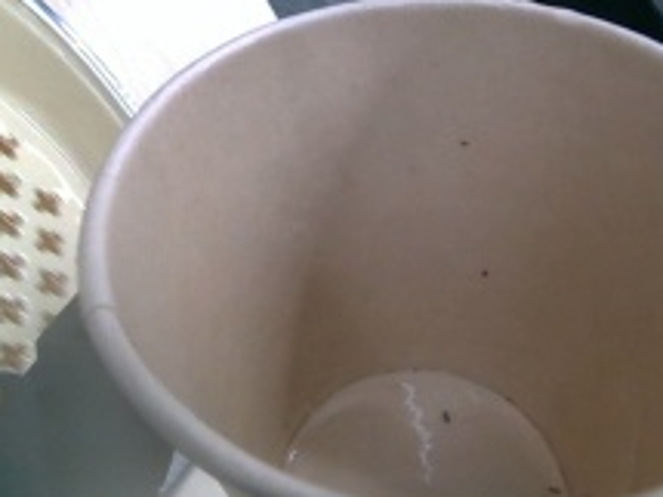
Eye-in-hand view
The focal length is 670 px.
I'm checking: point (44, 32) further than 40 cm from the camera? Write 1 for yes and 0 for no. 0
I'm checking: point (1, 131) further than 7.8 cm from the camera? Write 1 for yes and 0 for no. 1
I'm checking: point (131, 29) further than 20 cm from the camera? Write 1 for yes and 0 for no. 1
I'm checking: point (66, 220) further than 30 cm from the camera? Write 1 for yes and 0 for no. 0
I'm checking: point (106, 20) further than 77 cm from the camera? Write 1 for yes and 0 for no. 0
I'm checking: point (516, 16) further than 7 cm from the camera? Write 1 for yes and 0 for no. 1
